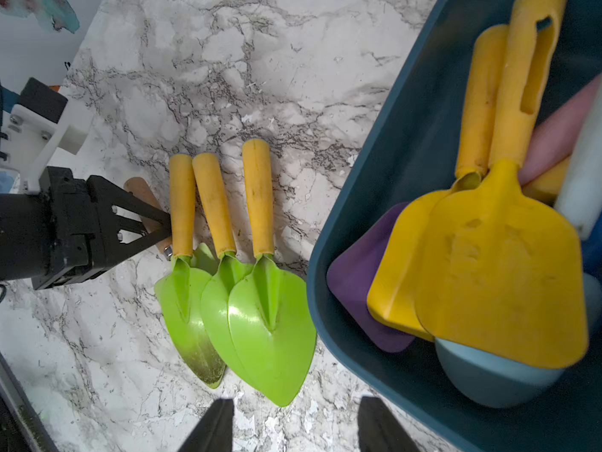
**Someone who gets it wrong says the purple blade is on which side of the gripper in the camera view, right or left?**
left

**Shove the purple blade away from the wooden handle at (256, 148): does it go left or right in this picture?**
right

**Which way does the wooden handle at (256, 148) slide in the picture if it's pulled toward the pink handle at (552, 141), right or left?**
right

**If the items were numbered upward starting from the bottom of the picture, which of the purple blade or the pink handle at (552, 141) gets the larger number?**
the pink handle

